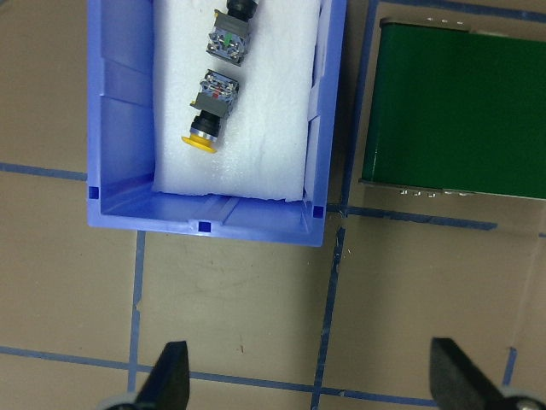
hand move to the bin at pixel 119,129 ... 15.5 centimetres to the left, 10.4 centimetres up, 21.1 centimetres forward
